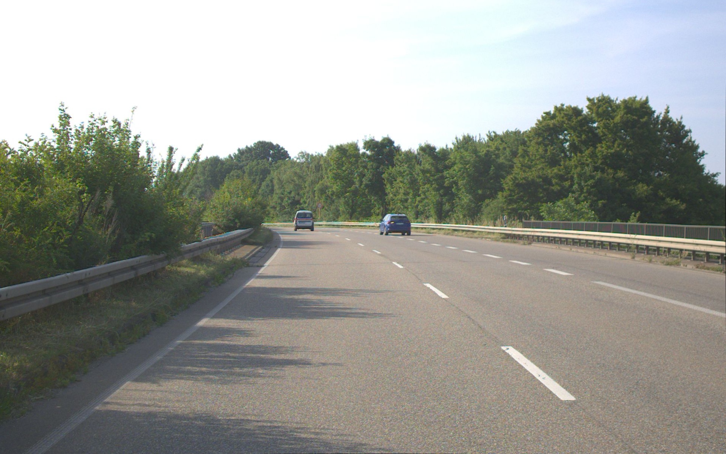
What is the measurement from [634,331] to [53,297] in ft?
24.0

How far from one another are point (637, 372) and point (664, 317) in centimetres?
652

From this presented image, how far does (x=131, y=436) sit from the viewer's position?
879 cm

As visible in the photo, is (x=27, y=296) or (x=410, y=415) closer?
(x=410, y=415)

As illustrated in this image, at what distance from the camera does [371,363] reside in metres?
12.9

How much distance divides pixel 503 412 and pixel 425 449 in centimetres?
161

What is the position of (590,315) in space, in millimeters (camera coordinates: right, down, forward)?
(3295, 1331, 18615)

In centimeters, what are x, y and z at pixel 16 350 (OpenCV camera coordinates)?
(-317, 118, 1196)

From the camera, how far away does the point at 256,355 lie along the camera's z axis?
13681 millimetres

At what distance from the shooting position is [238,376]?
11.9m

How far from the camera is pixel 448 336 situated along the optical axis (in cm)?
1546

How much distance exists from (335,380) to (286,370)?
82cm

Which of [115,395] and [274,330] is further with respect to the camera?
[274,330]

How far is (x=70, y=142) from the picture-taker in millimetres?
19994

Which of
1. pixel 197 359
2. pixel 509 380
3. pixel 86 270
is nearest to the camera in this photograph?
pixel 509 380

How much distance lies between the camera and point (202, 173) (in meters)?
25.2

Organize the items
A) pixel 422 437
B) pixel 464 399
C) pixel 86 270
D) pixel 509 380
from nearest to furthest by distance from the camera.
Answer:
1. pixel 422 437
2. pixel 464 399
3. pixel 509 380
4. pixel 86 270

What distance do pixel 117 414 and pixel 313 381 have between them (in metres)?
2.37

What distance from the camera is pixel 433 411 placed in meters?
9.89

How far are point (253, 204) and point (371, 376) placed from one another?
42960 mm

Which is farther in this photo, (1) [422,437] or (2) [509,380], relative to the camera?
(2) [509,380]

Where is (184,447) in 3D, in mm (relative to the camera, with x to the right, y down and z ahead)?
(-1138, 1444, 8381)

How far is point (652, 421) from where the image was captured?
9.52 m
